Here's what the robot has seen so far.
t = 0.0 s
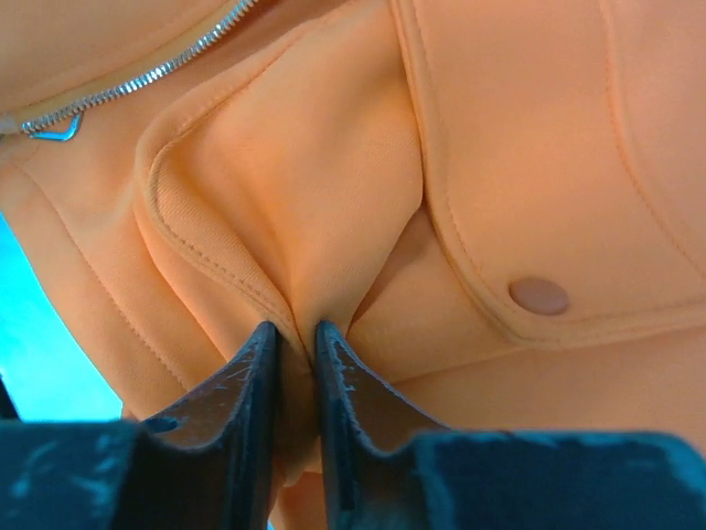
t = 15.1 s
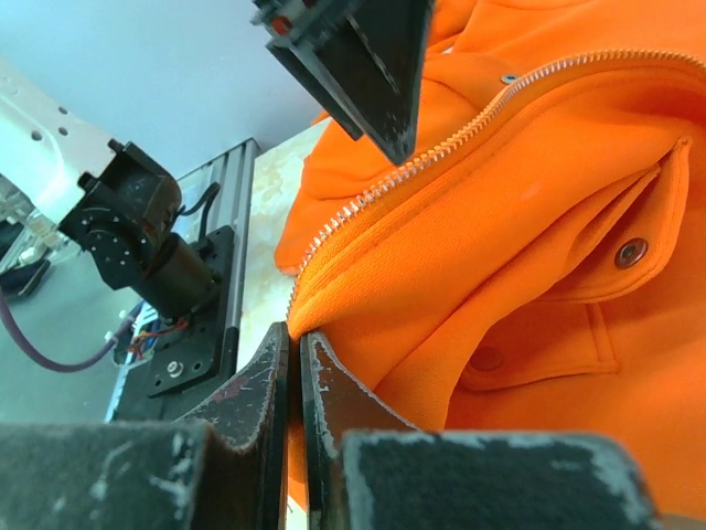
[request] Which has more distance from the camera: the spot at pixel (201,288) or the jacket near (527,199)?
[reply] the spot at pixel (201,288)
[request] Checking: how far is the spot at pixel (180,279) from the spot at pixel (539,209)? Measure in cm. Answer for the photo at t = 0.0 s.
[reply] 12.1 cm
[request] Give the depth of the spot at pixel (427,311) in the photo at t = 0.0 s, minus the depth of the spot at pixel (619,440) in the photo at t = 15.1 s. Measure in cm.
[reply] -3.4 cm
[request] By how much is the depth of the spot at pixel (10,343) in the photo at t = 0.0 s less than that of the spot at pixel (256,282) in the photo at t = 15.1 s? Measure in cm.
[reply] 26.0 cm
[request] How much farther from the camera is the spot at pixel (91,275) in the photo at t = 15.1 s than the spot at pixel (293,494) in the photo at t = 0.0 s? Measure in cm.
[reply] 46.4 cm
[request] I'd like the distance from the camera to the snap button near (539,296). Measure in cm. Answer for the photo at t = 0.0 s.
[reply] 16.0 cm
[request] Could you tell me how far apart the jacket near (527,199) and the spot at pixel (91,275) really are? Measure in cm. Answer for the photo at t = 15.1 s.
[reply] 61.1 cm
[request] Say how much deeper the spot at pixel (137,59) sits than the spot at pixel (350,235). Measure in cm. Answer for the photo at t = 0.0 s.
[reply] 2.2 cm
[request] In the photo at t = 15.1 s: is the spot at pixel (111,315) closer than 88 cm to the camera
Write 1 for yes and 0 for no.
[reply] 1
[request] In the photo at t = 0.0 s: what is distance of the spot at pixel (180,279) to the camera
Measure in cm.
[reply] 14.7 cm
